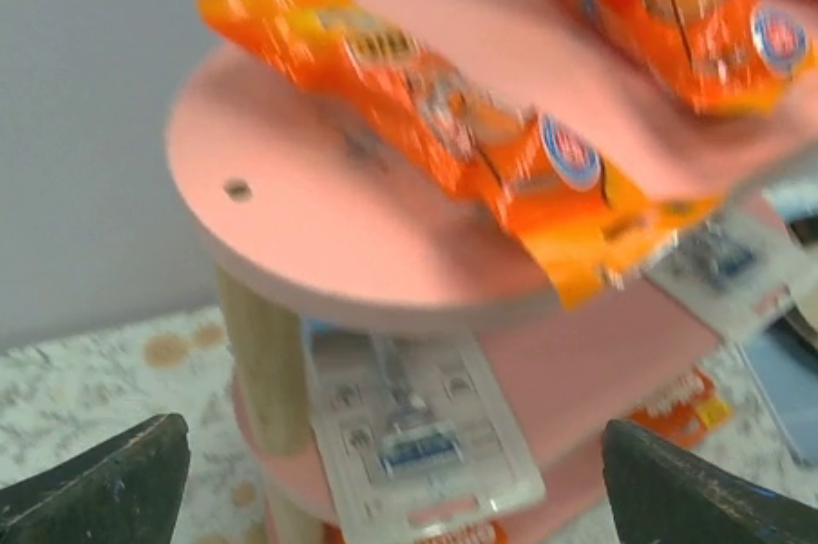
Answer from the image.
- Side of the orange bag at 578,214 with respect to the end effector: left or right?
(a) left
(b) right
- b
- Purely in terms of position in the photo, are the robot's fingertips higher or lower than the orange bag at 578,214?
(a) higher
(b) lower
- b
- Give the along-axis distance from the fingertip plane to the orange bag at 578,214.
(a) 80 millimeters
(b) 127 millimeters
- a
